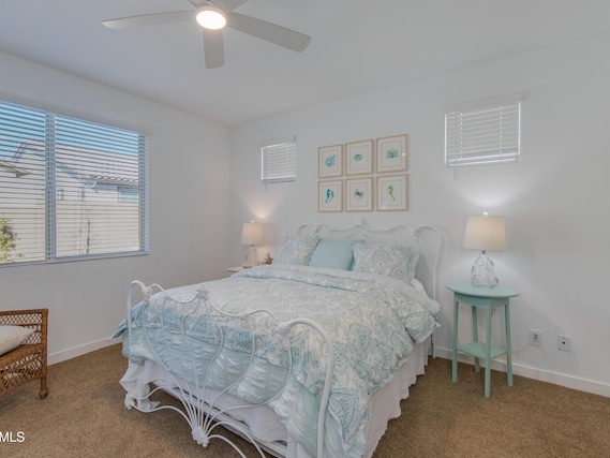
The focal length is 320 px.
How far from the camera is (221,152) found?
14.8 feet

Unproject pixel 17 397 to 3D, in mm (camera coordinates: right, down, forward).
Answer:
(-2096, 1226, 2256)

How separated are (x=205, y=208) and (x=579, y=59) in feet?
13.0

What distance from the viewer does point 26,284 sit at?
105 inches

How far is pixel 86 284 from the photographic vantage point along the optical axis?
121 inches

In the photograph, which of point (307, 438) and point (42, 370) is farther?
point (42, 370)

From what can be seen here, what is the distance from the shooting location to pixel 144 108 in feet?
11.6

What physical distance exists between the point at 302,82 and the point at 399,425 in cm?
295

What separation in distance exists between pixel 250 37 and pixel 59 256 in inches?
102

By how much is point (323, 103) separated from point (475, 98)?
1570mm

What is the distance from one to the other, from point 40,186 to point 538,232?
4248 millimetres

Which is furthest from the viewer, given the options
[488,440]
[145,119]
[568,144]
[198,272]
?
[198,272]

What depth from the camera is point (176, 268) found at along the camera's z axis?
3.93m

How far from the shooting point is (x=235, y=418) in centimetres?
175

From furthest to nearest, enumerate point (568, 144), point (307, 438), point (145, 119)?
1. point (145, 119)
2. point (568, 144)
3. point (307, 438)

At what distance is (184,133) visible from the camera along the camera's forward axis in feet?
13.1

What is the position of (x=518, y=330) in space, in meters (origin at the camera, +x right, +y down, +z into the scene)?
(1.76, 0.84, 2.76)

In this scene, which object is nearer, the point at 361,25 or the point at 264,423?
the point at 264,423

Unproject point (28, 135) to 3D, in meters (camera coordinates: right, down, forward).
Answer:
(-2.41, -0.81, 2.70)

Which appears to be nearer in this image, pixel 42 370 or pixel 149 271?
pixel 42 370

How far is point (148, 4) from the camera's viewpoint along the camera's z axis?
6.55 ft

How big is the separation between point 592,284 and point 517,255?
497mm

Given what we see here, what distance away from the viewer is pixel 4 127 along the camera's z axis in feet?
8.44
